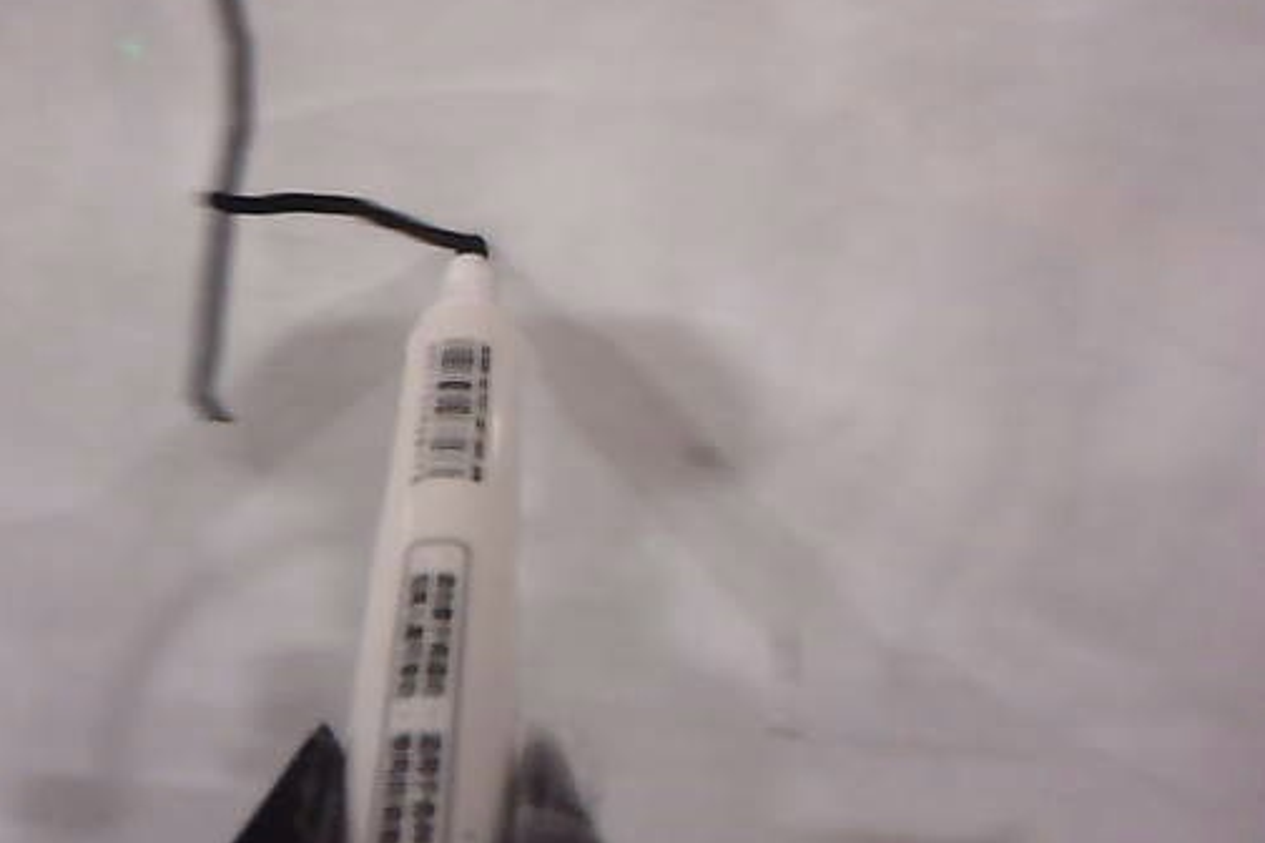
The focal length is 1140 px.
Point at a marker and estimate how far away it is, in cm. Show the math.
Pixel: (435, 580)
Opposite edges: (369, 586), (512, 590)
Size in pixels = sqrt((512 - 369)**2 + (590 - 586)**2) = 143 px
Actual size ~ 1.4 cm
Depth = focal length * actual size / size in pixels = 1140 * 1.4 / 143 = 11.2 cm
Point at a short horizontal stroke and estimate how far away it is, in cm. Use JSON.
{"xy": [342, 209], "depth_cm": 16.6}
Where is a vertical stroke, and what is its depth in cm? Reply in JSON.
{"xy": [232, 129], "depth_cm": 16.3}
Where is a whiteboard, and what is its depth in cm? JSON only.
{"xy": [917, 101], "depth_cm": 15.3}
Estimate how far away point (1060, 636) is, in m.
0.184
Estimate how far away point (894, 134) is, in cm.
15.5
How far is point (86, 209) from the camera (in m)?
0.170
